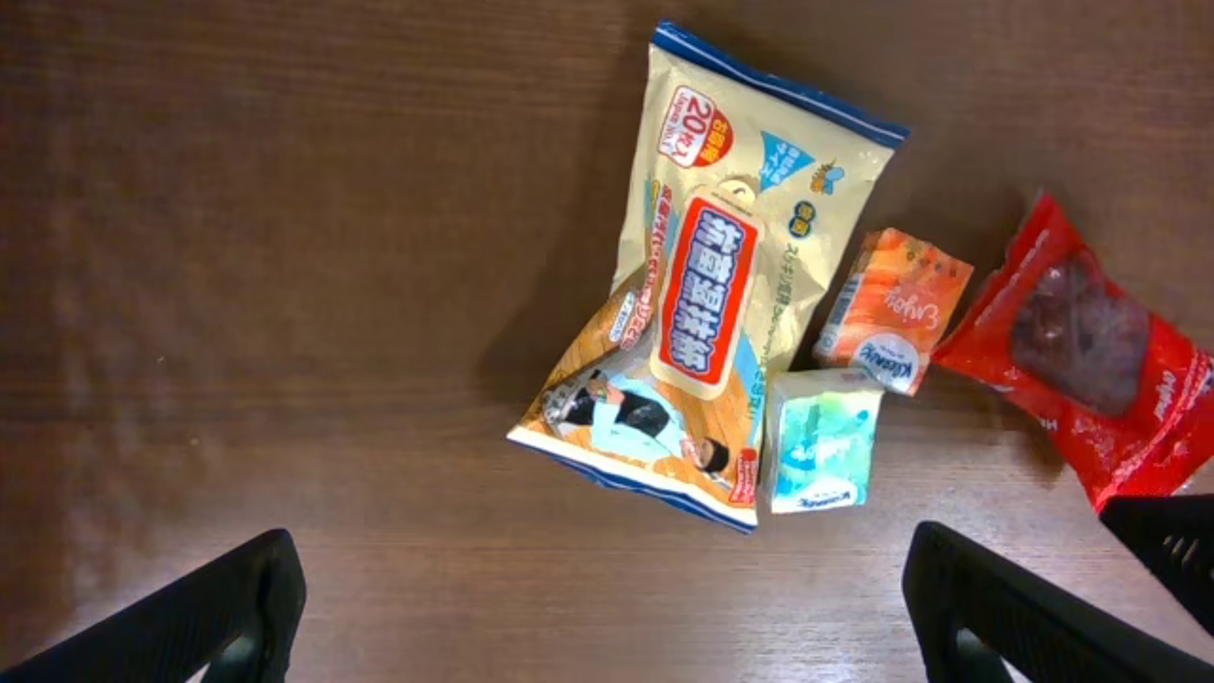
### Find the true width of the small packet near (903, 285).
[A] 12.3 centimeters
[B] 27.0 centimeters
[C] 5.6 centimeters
[C]

